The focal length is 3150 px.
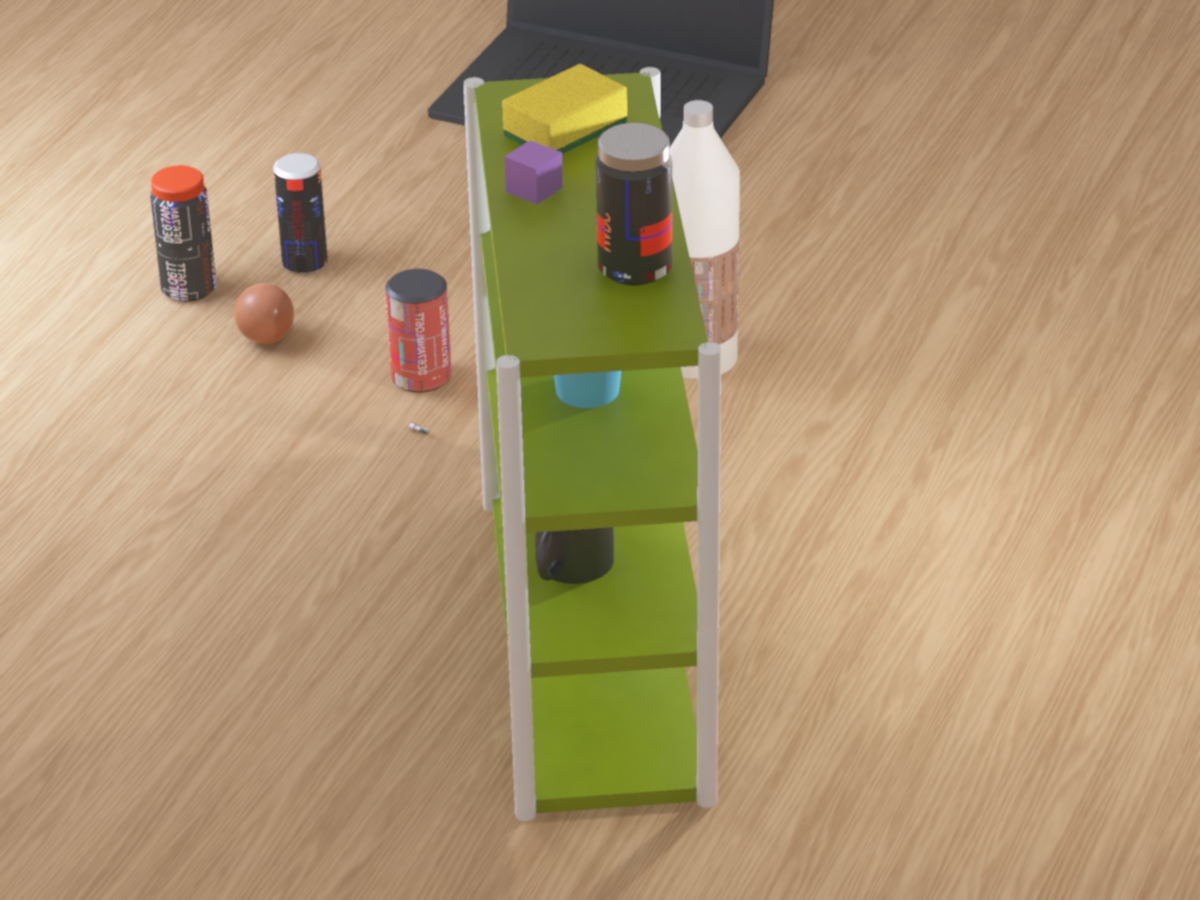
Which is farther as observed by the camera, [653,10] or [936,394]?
[653,10]

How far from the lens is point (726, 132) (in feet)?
12.602

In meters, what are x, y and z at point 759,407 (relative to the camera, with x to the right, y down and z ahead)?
(0.171, -0.045, 3.365)

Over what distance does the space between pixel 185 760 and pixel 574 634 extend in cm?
40.7

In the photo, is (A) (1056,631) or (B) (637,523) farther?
(A) (1056,631)

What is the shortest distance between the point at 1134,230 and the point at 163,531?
1.200 m

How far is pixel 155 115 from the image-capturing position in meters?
3.897

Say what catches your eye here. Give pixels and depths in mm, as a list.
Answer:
- can [300, 213]: 3541 mm

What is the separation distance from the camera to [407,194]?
3.734m

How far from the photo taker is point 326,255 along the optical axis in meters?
3.598

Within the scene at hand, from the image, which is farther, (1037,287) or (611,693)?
(1037,287)

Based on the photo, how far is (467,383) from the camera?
3.410 m

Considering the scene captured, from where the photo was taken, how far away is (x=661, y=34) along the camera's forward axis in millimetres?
3964

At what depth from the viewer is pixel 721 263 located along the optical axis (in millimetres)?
3333

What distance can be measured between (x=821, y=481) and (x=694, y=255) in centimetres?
27.8

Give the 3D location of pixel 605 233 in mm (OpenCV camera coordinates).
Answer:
(5, -181, 2627)

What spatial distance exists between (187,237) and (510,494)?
0.988 metres

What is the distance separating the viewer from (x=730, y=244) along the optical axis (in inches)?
131.09
